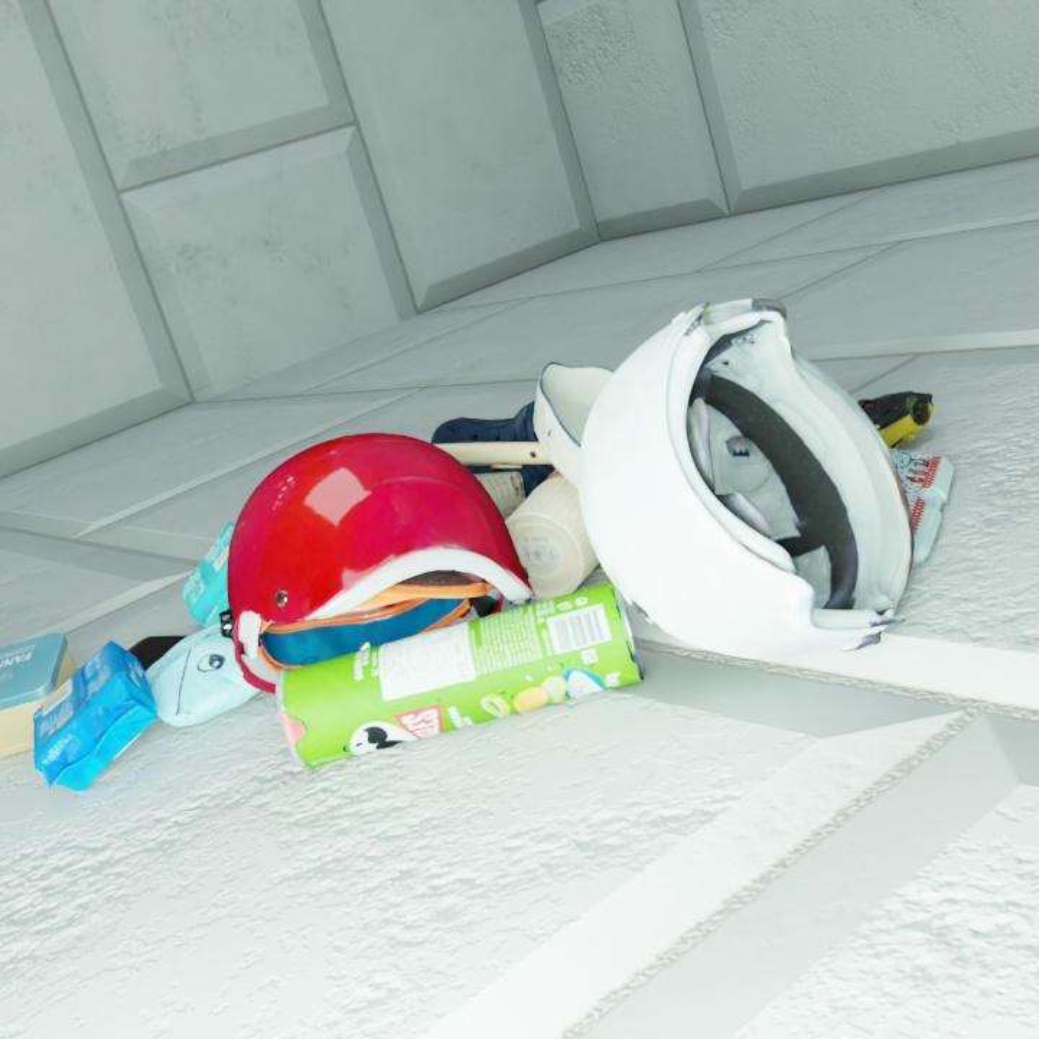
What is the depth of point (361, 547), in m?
0.86
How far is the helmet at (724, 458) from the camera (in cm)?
83.7
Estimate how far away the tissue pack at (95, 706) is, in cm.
102.1
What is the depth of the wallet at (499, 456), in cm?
115.2
